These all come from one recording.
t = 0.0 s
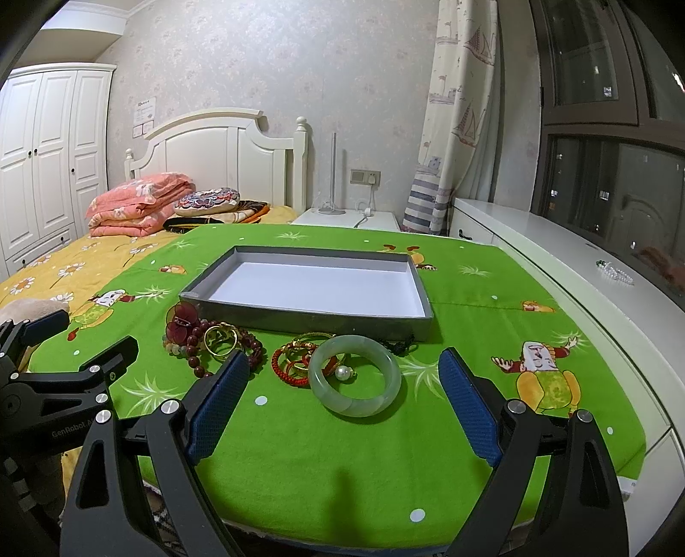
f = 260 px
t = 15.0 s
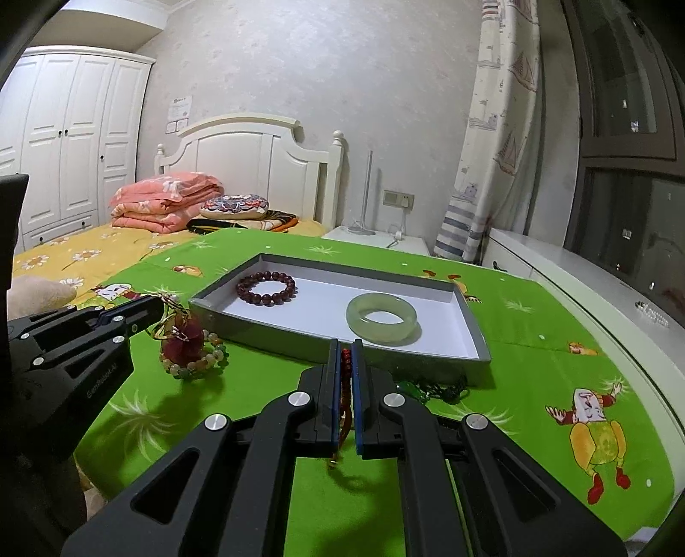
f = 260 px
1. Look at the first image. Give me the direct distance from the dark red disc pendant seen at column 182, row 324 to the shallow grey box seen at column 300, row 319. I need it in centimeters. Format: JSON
{"answer_cm": 13.0}
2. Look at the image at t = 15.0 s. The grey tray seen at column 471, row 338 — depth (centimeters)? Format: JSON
{"answer_cm": 25.7}
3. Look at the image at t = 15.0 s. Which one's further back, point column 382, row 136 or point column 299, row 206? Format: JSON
{"answer": "point column 299, row 206"}
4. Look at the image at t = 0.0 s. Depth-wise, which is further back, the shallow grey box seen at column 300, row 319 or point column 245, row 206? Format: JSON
{"answer": "point column 245, row 206"}
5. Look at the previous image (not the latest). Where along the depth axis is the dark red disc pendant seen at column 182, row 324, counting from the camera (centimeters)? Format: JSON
{"answer_cm": 24.3}
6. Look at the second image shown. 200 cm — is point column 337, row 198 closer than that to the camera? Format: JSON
{"answer": true}
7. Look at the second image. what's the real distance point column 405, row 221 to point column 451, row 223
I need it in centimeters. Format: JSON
{"answer_cm": 38.1}
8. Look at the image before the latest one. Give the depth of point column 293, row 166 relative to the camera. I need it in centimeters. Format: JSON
{"answer_cm": 144.2}
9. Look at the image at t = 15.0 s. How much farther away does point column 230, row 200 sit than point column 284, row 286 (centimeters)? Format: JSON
{"answer_cm": 86.1}
